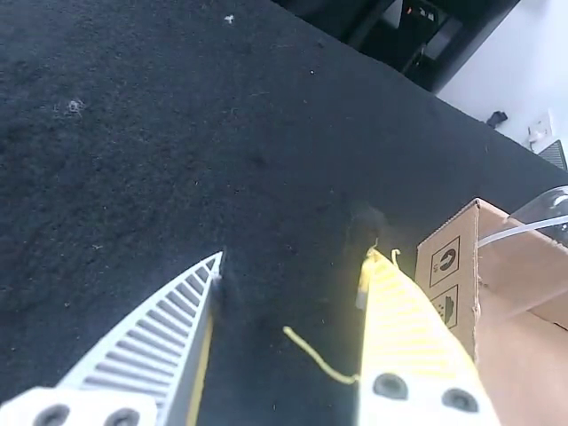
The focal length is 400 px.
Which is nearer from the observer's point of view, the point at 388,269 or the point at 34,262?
the point at 388,269

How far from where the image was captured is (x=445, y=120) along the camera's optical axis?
1.126ft

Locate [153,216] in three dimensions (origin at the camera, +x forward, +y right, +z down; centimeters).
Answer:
(20.1, -6.0, 0.5)

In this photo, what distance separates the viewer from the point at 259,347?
18.2 centimetres

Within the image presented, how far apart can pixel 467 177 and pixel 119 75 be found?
257 millimetres

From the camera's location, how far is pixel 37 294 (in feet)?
0.537

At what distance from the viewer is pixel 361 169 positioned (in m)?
0.275

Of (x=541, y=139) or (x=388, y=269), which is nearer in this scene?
(x=388, y=269)

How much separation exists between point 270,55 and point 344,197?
0.428 ft

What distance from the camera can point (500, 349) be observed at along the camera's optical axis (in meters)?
0.228

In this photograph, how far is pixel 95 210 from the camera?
19.3cm

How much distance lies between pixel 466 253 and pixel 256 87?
0.567 ft

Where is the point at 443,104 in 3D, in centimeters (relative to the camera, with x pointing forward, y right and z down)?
(35.4, 14.8, -9.0)

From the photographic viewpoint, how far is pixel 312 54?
32.7cm

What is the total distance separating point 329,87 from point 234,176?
12.7 centimetres

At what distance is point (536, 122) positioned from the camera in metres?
1.306

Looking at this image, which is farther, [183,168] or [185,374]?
[183,168]

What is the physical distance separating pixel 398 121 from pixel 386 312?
0.245 metres

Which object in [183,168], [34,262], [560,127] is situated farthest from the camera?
[560,127]

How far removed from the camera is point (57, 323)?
16.0 centimetres

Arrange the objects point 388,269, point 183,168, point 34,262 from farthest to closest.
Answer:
point 183,168 → point 34,262 → point 388,269

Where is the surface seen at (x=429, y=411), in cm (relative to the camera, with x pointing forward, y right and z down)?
(7.2, 2.8, 3.6)
